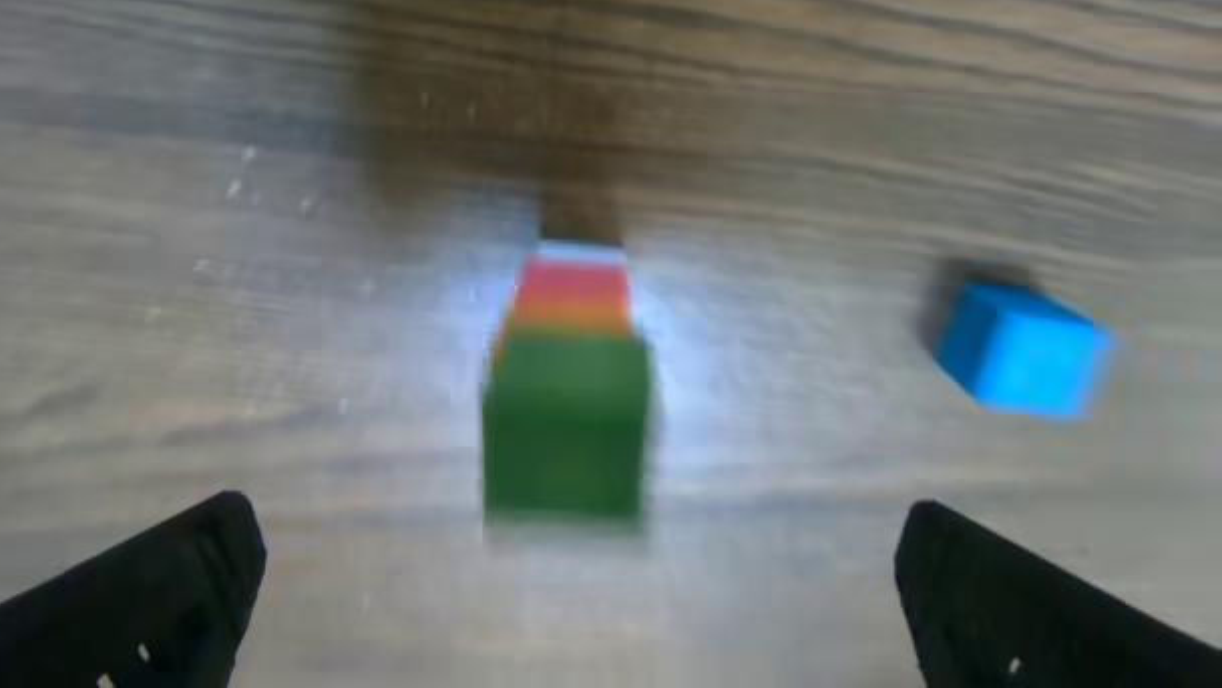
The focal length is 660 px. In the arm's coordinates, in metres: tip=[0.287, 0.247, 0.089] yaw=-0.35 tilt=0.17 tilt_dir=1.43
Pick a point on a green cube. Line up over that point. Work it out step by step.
Green cube: pixel (563, 425)
Going straight down, the gripper lands at: (580, 499)
Offset right in the image ~ -0.003 m
Offset up in the image ~ 0.014 m
Image right, in the arm's axes = (cos(yaw), sin(yaw)) = (cos(-0.35), sin(-0.35)) = (0.939, -0.343)
Image up, in the arm's axes = (-sin(yaw), cos(yaw)) = (0.343, 0.939)
Move = offset right * image right + offset up * image up = -0.003 * (0.939, -0.343) + 0.014 * (0.343, 0.939) = (0.002, 0.014) m
New position = tip + move = (0.287, 0.247) + (0.002, 0.014) = (0.289, 0.261) m
Distance to move = sqrt(0.002**2 + 0.014**2) = 0.014 m
Lined up before the move (within 0.02 m)? 0.014 < 0.02, so yes
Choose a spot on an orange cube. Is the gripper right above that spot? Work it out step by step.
Orange cube: pixel (575, 314)
Going straight down, the gripper lands at: (580, 499)
Offset right in the image ~ -0.003 m
Offset up in the image ~ 0.022 m
Image right, in the arm's axes = (cos(yaw), sin(yaw)) = (cos(-0.35), sin(-0.35)) = (0.939, -0.343)
Image up, in the arm's axes = (-sin(yaw), cos(yaw)) = (0.343, 0.939)
Move = offset right * image right + offset up * image up = -0.003 * (0.939, -0.343) + 0.022 * (0.343, 0.939) = (0.005, 0.022) m
New position = tip + move = (0.287, 0.247) + (0.005, 0.022) = (0.292, 0.269) m
Distance to move = sqrt(0.005**2 + 0.022**2) = 0.023 m
Lined up (within 0.02 m)? 0.023 >= 0.02, so no
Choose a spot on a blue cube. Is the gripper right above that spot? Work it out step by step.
Blue cube: pixel (1022, 347)
Going straight down, the gripper lands at: (580, 499)
Offset right in the image ~ 0.113 m
Offset up in the image ~ 0.005 m
Image right, in the arm's axes = (cos(yaw), sin(yaw)) = (cos(-0.35), sin(-0.35)) = (0.939, -0.343)
Image up, in the arm's axes = (-sin(yaw), cos(yaw)) = (0.343, 0.939)
Move = offset right * image right + offset up * image up = 0.113 * (0.939, -0.343) + 0.005 * (0.343, 0.939) = (0.108, -0.034) m
New position = tip + move = (0.287, 0.247) + (0.108, -0.034) = (0.395, 0.213) m
Distance to move = sqrt(0.108**2 + (-0.034)**2) = 0.113 m
Lined up (within 0.02 m)? 0.113 >= 0.02, so no
